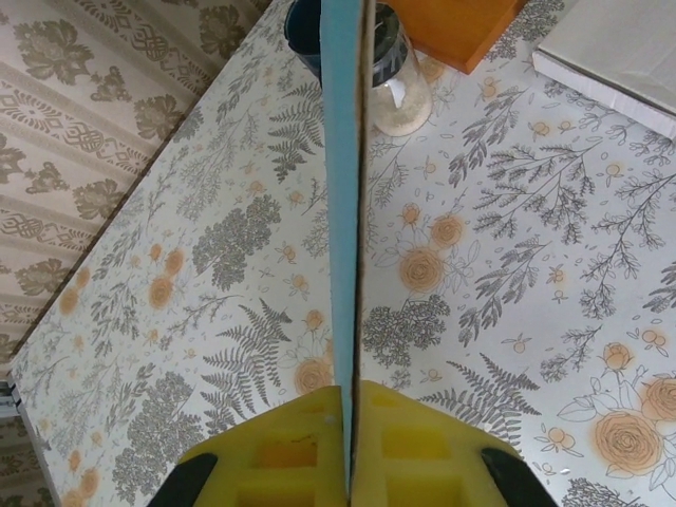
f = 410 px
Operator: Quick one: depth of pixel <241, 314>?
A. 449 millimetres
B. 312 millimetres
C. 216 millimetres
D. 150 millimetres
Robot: A
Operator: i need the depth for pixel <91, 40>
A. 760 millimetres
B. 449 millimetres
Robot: B
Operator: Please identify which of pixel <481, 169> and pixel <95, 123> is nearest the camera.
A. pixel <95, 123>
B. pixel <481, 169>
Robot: B
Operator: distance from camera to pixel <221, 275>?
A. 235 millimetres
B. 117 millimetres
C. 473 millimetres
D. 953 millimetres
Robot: C
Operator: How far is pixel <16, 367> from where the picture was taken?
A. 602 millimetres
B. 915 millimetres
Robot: A
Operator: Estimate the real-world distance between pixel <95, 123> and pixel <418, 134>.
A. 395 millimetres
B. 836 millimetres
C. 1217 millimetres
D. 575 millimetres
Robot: A
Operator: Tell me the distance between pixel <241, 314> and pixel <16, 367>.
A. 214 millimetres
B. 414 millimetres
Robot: B
